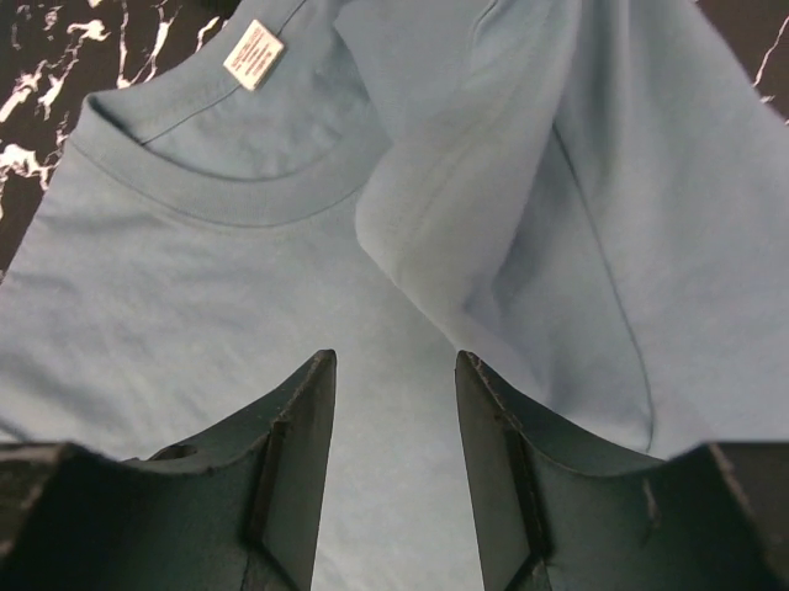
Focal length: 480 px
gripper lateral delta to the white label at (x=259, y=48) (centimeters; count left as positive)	6.0
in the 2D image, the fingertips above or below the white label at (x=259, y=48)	below
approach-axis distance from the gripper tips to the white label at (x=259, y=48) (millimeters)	143
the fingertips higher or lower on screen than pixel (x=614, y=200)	lower
